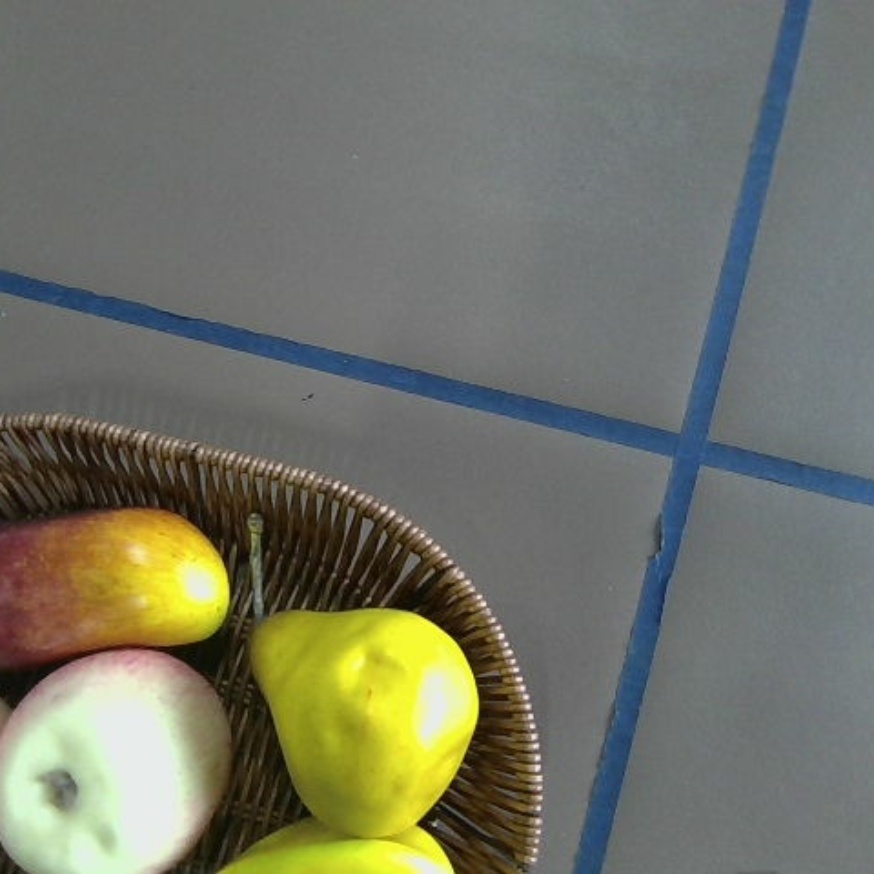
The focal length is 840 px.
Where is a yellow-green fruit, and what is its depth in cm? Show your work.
Pixel: (370, 691)
Opposite edges: (341, 612), (416, 823)
Size in pixels = sqrt((416 - 341)**2 + (823 - 612)**2) = 224 px
Actual size ~ 7.3 cm
Depth = focal length * actual size / size in pixels = 840 * 7.3 / 224 = 27.4 cm
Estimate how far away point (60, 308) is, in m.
0.387
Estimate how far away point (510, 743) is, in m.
0.299
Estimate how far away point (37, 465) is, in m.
0.344
